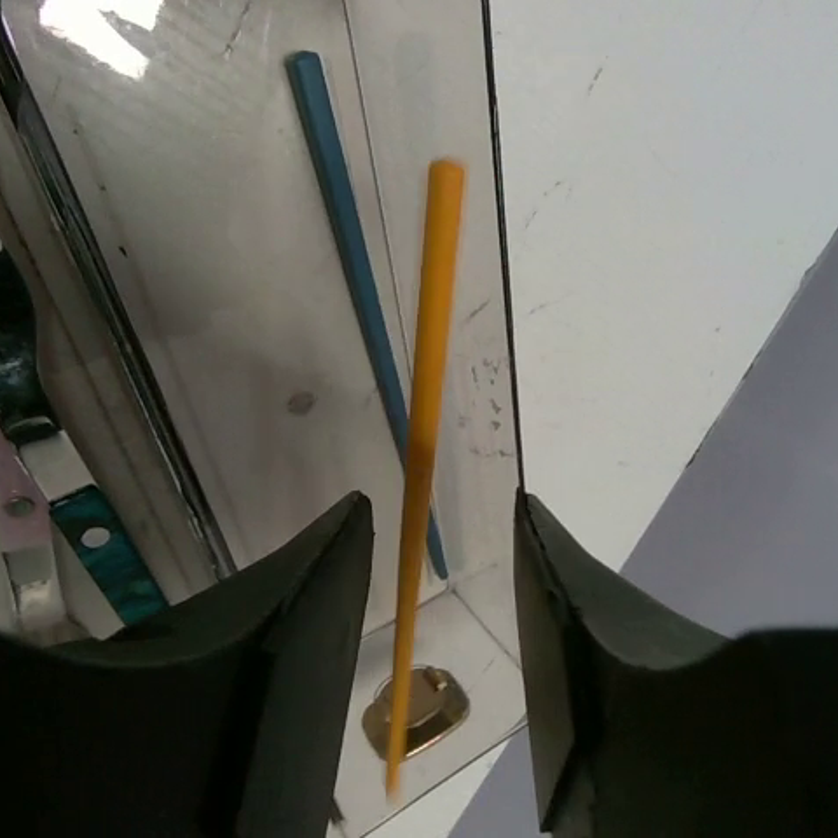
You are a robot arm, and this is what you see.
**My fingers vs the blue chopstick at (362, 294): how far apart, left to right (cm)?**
left by 2.5

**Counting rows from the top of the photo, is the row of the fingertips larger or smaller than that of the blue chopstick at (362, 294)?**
larger

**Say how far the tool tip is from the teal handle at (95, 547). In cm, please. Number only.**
9.2

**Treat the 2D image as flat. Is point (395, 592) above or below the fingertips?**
below

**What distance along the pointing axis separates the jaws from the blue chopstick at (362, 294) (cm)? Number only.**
7.3

